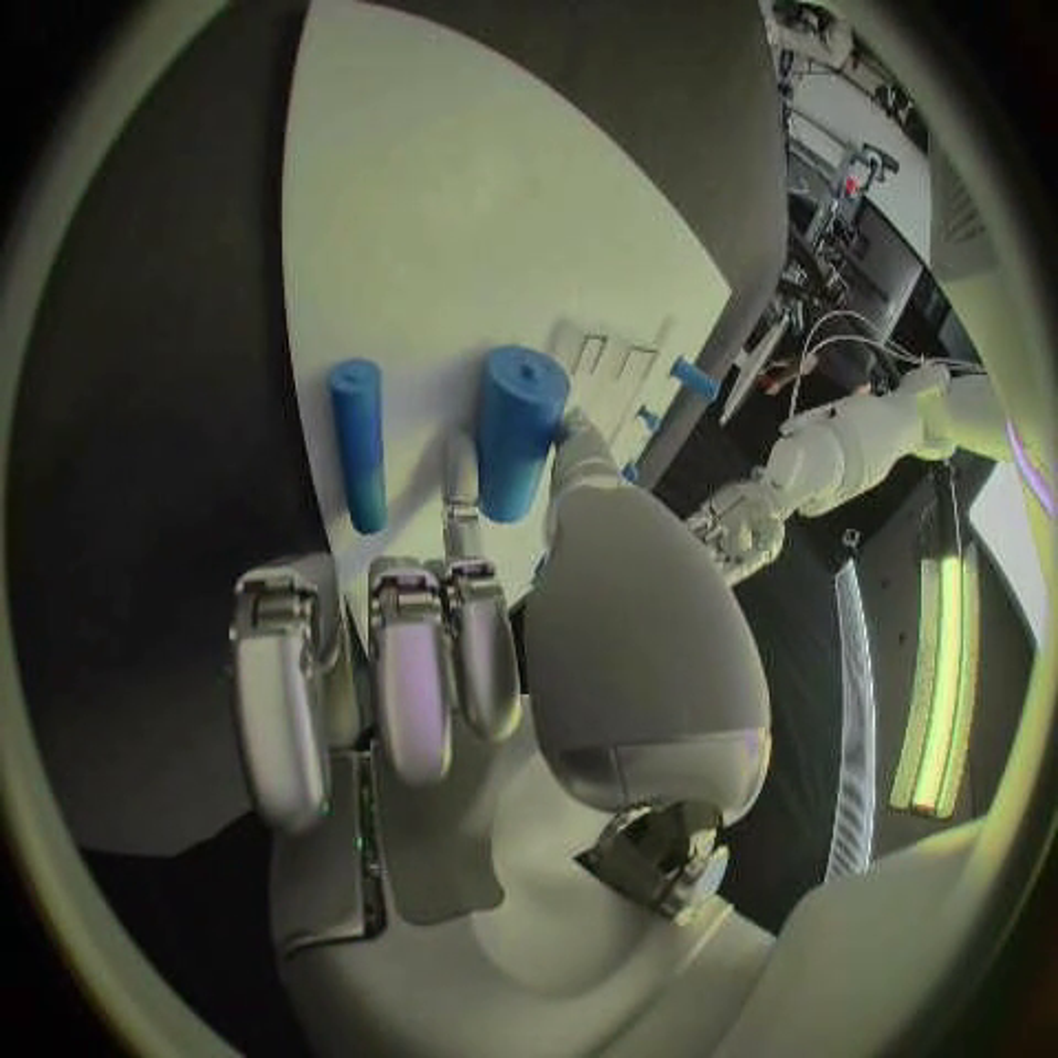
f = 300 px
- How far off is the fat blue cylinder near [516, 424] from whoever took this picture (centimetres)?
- Approximately 10.8 cm.
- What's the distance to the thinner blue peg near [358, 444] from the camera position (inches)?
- Approximately 2.9 in.
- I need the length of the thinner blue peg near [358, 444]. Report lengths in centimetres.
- Approximately 4.7 cm.
